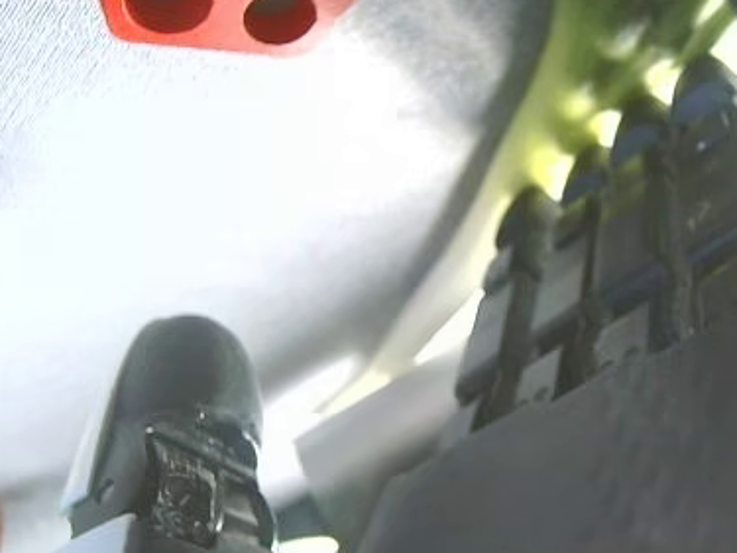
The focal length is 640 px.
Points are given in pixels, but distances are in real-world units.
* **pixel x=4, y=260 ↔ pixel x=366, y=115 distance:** 10.2 centimeters
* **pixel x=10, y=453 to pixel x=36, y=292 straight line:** 12.7 centimeters
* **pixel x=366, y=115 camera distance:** 18.4 centimeters
